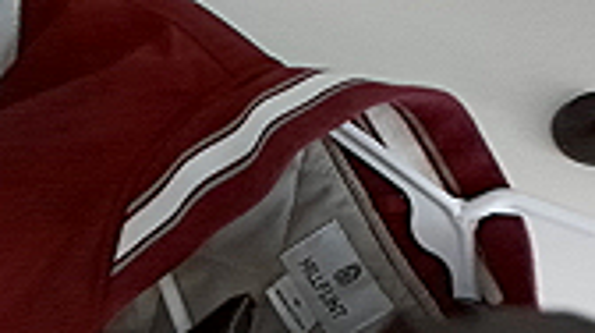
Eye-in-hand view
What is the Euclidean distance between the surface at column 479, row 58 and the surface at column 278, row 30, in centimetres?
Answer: Going straight from the surface at column 479, row 58 to the surface at column 278, row 30 covers 14.5 cm.
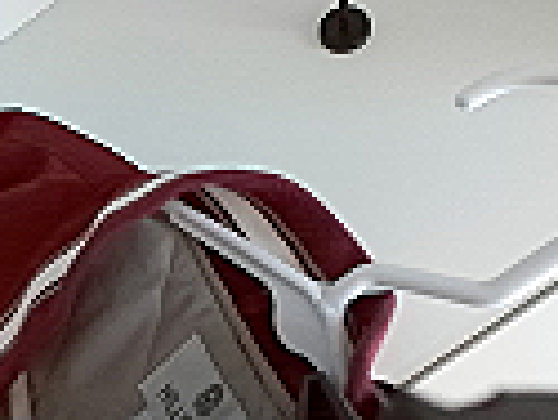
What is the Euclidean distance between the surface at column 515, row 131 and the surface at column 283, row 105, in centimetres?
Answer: Going straight from the surface at column 515, row 131 to the surface at column 283, row 105 covers 18.0 cm.
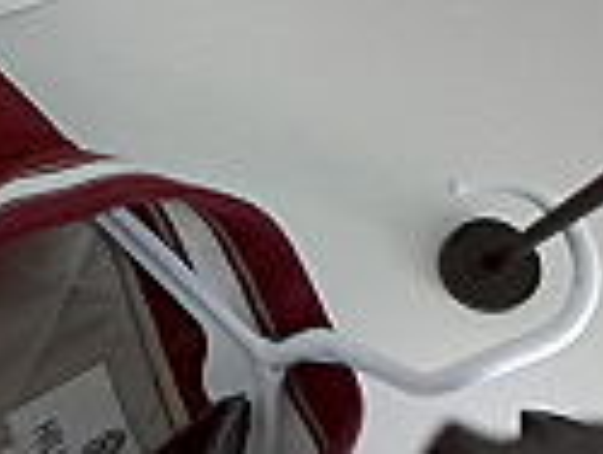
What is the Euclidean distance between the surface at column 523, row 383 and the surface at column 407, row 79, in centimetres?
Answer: Going straight from the surface at column 523, row 383 to the surface at column 407, row 79 covers 17.6 cm.
